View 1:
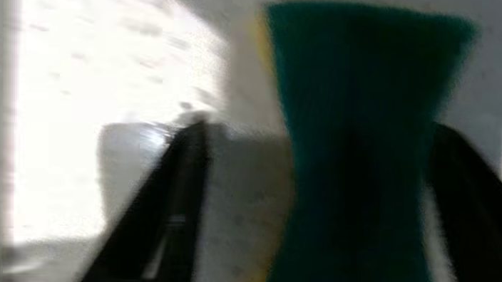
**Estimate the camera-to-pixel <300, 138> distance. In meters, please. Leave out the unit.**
0.101

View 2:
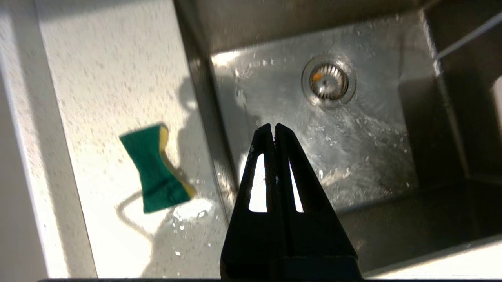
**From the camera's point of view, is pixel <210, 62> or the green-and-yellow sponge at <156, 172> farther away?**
pixel <210, 62>

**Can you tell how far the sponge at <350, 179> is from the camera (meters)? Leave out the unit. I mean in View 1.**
0.100

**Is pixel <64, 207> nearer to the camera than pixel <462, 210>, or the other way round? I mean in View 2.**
pixel <64, 207>

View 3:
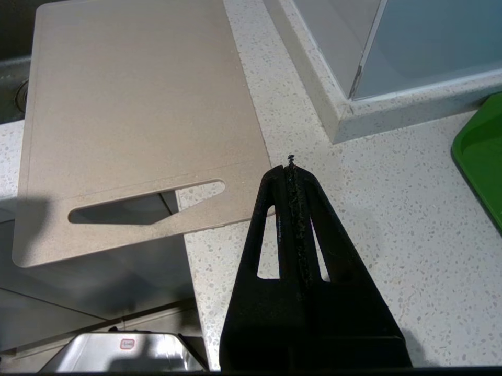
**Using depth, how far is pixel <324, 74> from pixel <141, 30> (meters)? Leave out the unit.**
0.239

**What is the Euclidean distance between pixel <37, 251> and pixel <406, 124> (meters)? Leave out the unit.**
0.375

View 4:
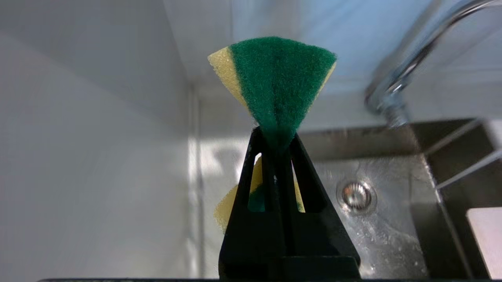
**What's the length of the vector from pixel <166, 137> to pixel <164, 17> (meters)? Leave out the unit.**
0.172

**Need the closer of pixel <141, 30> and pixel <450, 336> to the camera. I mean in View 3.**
pixel <450, 336>

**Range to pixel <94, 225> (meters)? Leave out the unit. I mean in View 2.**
0.275

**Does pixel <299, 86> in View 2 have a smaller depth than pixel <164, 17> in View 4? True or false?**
False

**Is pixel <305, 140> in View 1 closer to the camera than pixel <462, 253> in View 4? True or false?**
True

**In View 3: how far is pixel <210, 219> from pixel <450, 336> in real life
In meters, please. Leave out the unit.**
0.214

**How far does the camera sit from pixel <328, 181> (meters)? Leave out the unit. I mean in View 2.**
0.519

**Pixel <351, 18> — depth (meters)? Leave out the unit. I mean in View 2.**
0.494

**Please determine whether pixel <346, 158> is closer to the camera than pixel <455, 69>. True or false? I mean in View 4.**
False

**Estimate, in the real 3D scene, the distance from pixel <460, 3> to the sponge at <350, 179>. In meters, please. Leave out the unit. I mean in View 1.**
0.055

